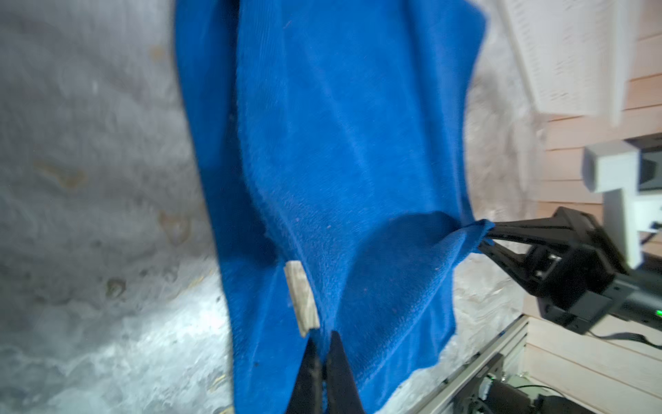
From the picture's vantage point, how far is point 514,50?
357 millimetres

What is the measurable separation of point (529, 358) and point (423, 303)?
0.71m

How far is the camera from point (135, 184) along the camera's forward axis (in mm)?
105

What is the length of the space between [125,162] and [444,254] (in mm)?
221

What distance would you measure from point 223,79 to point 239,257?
8.9cm

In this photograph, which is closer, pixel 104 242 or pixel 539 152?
pixel 104 242

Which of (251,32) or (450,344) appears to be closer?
(251,32)

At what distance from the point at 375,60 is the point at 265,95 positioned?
9.3 centimetres

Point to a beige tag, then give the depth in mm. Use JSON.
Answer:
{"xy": [302, 299], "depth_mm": 92}

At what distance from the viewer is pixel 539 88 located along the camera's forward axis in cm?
39.1

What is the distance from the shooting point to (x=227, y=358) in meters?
0.14

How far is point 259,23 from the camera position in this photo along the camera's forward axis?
11.5 centimetres

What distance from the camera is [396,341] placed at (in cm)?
15.3

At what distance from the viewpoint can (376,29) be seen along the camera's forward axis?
16.4cm

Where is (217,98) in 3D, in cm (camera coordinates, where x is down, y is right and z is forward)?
(-5.4, -5.4, 11.7)

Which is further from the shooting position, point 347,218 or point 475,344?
point 475,344

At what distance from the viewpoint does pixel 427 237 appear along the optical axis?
220 mm

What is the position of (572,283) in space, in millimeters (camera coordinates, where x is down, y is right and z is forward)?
(57, 216, 201)
